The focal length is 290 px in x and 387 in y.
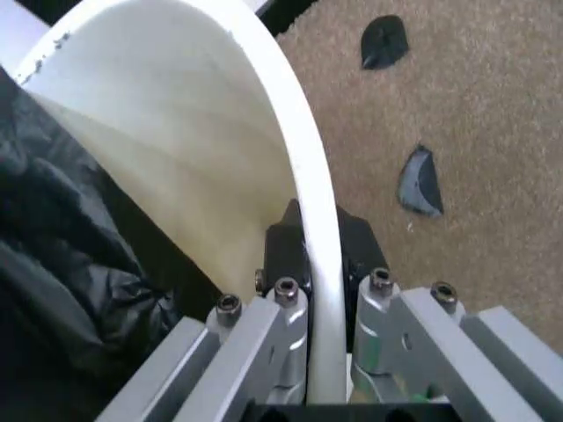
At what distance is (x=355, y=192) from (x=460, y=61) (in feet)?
0.571

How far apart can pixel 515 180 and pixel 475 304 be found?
11.1 cm

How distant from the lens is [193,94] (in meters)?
0.173

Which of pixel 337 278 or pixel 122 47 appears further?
pixel 122 47

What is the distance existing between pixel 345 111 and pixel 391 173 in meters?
0.096

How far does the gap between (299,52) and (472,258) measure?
0.326 meters

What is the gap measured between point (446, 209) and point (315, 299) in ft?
0.980

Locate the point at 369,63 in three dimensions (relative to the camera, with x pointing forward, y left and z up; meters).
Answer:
(0.400, -0.129, 0.158)

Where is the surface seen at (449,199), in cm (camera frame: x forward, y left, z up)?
(33.2, -20.3, 1.3)

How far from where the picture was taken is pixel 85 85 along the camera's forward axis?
0.576 feet

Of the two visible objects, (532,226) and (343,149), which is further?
(343,149)

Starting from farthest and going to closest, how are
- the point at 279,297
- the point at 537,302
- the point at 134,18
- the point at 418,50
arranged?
the point at 418,50 → the point at 537,302 → the point at 134,18 → the point at 279,297

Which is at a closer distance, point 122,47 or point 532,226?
point 122,47

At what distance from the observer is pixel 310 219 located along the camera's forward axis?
0.100 metres

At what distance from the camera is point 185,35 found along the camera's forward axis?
0.145 meters

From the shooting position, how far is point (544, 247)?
0.950 ft

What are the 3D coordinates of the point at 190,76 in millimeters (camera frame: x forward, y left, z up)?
(165, 50, 59)

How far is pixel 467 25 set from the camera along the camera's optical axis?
13.78 inches

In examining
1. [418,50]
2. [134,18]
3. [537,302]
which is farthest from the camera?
[418,50]

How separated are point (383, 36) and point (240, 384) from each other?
426mm

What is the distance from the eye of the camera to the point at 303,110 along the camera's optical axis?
0.107 meters

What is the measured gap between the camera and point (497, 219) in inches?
12.20

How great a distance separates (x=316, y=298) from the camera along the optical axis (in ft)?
0.327
